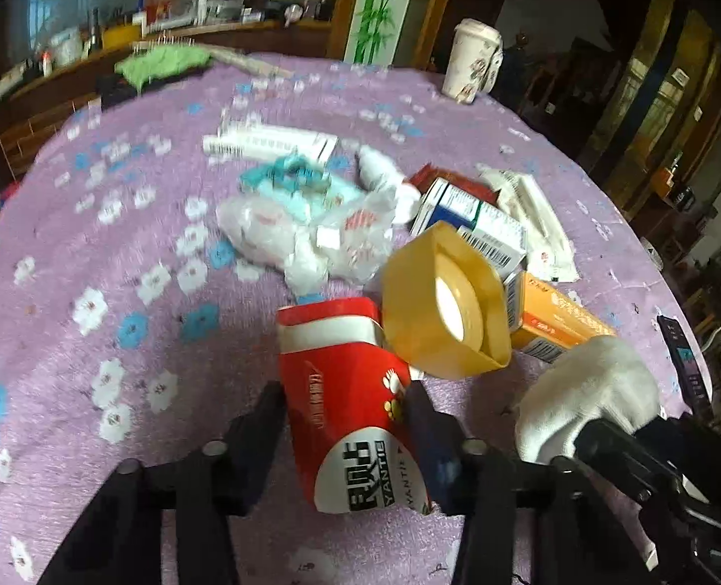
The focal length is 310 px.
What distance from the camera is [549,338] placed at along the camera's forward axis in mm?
155

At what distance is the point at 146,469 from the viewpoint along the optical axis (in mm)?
59

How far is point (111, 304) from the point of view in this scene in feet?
0.436

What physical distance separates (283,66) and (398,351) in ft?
1.861

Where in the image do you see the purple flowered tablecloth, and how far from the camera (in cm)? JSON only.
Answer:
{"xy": [97, 276], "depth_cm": 14.0}

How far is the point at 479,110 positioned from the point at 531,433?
1.993ft

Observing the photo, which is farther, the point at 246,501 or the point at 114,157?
the point at 114,157

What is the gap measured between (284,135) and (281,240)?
155 millimetres

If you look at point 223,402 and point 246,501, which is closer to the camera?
point 246,501

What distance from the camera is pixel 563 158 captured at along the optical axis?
0.458 meters

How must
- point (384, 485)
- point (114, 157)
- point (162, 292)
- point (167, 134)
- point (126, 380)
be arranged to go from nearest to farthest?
1. point (384, 485)
2. point (126, 380)
3. point (162, 292)
4. point (114, 157)
5. point (167, 134)

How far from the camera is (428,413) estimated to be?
0.310 feet

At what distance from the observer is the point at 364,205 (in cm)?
15.5

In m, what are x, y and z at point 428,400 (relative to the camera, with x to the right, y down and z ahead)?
(0.024, 0.038, 0.102)

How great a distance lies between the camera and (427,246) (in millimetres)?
129

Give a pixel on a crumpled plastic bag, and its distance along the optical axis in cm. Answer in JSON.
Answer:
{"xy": [308, 232], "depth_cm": 15.3}

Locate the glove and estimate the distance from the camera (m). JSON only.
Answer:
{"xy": [592, 386], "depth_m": 0.087}

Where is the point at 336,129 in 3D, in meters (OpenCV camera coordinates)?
(-0.024, -0.179, 0.302)

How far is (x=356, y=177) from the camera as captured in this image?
0.818ft

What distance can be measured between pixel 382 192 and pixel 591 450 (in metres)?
0.157
